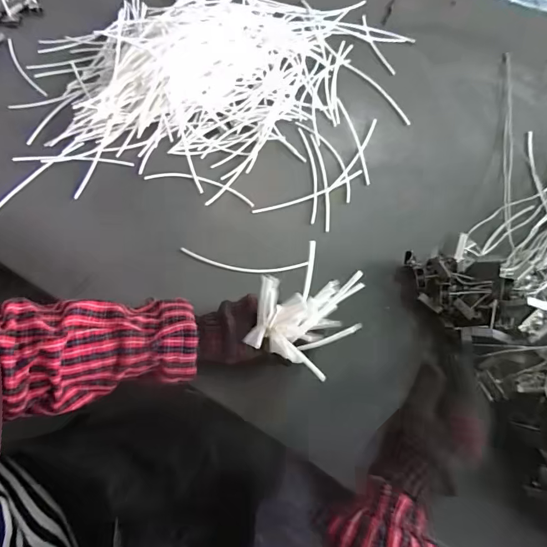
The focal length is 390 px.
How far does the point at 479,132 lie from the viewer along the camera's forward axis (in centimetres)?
67.3

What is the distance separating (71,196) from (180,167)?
0.175m

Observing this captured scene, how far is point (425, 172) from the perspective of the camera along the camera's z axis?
627 mm

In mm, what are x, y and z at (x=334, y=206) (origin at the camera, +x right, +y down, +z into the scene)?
(90, -103, 600)

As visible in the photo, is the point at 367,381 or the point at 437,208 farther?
the point at 437,208

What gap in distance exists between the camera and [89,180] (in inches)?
23.27

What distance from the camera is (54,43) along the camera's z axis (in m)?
0.728

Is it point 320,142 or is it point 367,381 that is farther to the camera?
point 320,142

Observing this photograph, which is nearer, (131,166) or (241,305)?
(241,305)

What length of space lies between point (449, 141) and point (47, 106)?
27.29 inches

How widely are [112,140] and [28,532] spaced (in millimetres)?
552

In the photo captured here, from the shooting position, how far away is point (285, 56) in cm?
70.6

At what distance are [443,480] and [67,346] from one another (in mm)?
367

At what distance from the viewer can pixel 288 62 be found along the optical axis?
27.71 inches

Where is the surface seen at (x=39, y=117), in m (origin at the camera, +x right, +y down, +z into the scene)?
(-0.416, -0.277, 0.651)

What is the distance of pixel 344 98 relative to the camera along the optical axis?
0.703 m

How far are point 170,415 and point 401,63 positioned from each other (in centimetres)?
74.8

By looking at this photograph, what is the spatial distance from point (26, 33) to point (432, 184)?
833 mm

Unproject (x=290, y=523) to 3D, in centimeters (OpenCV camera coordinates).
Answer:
(1.8, 28.8, 45.8)

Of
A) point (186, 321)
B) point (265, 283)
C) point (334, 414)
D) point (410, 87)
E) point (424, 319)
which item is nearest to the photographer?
point (265, 283)

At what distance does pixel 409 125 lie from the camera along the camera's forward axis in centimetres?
68.1

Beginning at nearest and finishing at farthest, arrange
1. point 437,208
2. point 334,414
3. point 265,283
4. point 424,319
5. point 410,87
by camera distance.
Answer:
1. point 265,283
2. point 334,414
3. point 424,319
4. point 437,208
5. point 410,87

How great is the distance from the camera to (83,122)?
24.28 inches
